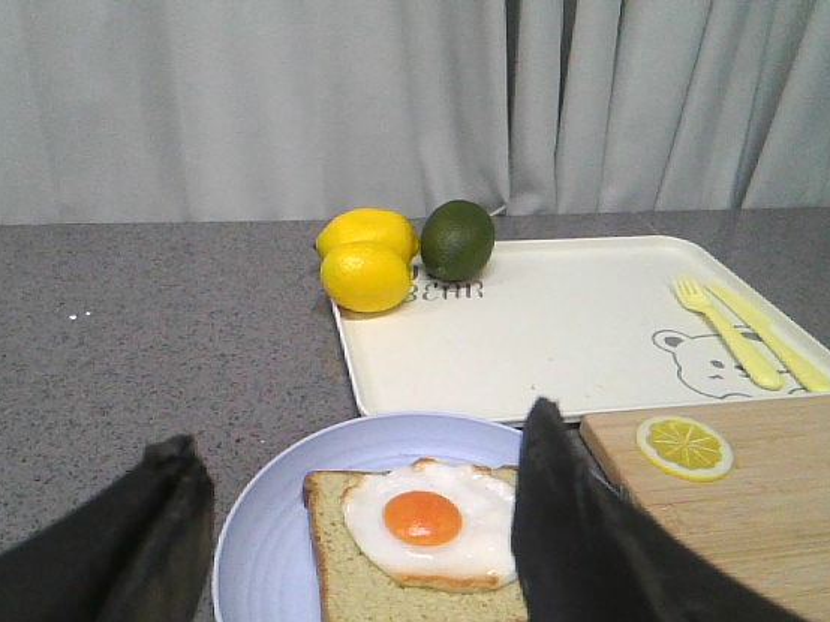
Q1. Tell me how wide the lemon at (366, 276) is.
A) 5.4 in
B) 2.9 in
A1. B) 2.9 in

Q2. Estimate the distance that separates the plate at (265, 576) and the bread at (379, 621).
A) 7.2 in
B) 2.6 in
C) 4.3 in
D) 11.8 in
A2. B) 2.6 in

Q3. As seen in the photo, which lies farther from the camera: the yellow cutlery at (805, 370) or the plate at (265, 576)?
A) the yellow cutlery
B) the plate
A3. A) the yellow cutlery

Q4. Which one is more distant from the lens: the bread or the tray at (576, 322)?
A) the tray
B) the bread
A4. A) the tray

